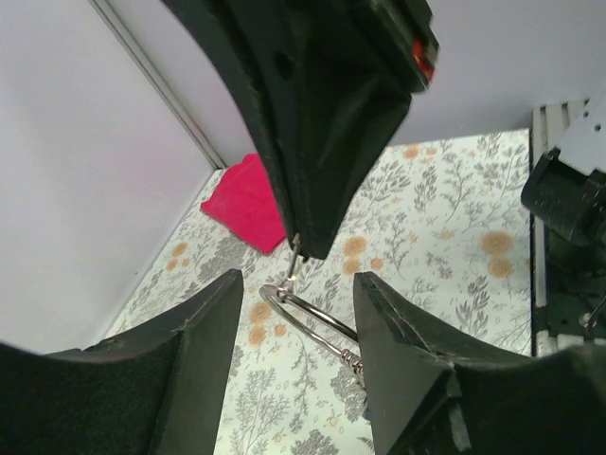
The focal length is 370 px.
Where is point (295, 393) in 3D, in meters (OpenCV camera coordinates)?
(-0.012, 0.206, 0.469)

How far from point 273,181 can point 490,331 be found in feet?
1.24

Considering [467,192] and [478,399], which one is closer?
[478,399]

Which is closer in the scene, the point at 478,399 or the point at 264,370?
the point at 478,399

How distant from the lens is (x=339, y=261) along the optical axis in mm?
583

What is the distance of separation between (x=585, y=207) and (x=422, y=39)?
0.28 meters

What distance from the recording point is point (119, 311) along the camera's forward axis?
74.1 cm

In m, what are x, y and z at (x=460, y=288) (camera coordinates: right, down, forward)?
(0.199, 0.072, 0.469)

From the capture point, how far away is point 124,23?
75.4 cm

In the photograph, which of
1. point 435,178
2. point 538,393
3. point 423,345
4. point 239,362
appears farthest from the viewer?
point 435,178

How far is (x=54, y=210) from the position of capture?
66.3 cm

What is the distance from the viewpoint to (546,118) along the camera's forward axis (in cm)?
59.7

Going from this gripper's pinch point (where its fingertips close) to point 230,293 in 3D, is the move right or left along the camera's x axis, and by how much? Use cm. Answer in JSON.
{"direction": "left", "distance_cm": 2.2}

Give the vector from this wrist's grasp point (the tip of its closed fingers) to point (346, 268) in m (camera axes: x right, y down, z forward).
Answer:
(0.066, 0.037, 0.418)

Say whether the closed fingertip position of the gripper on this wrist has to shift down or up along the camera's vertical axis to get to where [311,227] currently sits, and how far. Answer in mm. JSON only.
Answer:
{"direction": "up", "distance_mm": 21}

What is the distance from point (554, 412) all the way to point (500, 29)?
0.67 m

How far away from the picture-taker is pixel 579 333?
37.4 centimetres

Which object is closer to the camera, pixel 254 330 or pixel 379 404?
pixel 379 404

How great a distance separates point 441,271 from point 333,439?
0.821ft

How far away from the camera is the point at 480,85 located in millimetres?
626

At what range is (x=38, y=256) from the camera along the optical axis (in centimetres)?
64.1

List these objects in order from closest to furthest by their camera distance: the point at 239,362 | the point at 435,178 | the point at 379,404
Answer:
1. the point at 379,404
2. the point at 239,362
3. the point at 435,178

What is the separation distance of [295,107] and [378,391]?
0.309 ft

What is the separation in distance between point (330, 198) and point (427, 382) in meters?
0.10

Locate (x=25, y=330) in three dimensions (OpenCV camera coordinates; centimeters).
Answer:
(-47.9, 16.7, 62.1)

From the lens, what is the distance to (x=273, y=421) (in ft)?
1.50

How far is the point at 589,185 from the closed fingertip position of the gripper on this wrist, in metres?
0.31
